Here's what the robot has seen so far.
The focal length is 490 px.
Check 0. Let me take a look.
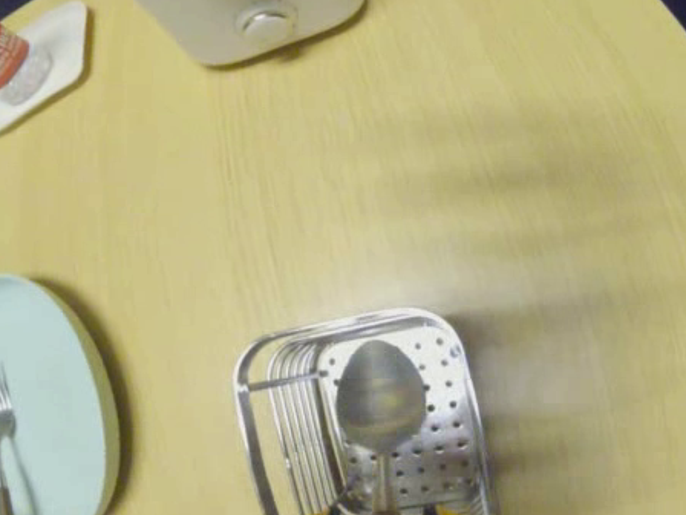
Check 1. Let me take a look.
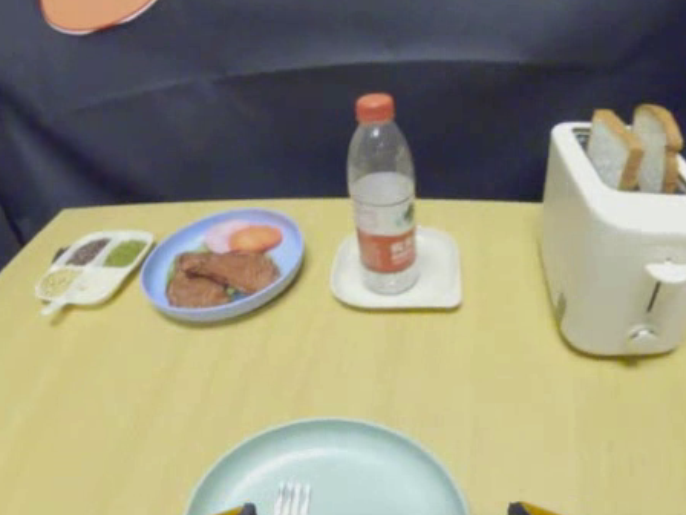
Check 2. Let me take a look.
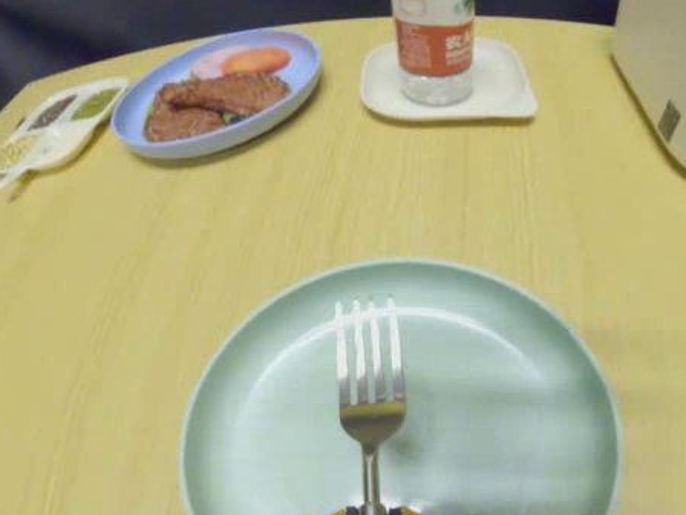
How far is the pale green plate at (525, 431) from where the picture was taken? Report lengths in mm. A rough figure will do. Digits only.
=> 205
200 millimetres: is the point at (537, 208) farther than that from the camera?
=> yes
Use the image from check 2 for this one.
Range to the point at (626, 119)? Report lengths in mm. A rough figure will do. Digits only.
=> 353
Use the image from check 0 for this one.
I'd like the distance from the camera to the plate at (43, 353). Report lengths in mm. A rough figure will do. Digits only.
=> 281
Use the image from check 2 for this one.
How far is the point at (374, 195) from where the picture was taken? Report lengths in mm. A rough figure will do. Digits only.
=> 332
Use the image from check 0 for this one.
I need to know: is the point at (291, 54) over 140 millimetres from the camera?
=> yes
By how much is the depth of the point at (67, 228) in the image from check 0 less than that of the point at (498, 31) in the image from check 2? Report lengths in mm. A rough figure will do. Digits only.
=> 159
